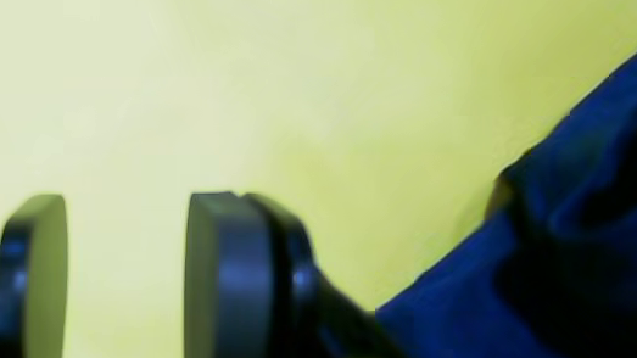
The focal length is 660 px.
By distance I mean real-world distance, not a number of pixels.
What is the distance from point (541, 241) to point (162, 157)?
119 millimetres

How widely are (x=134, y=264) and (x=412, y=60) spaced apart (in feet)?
0.41

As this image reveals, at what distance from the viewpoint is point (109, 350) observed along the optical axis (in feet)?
0.59

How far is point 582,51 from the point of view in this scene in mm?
284

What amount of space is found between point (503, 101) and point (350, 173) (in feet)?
0.22

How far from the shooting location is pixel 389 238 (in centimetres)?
22.4

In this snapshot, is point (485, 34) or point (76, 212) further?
point (485, 34)

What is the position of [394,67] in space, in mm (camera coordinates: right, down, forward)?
(24, -38, 254)

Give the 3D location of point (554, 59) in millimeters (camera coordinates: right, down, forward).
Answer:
(82, -41, 278)

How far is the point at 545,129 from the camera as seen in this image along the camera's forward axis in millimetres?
263

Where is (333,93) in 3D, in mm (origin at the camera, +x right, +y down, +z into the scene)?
(3, -28, 242)

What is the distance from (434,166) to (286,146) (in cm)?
5.1

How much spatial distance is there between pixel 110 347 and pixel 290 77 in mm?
112

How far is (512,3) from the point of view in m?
0.28

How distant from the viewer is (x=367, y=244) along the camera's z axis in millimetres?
221

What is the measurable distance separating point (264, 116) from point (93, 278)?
0.08 meters

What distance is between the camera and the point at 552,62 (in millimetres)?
277

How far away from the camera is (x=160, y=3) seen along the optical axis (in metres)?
0.23

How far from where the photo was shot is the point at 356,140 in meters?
0.24
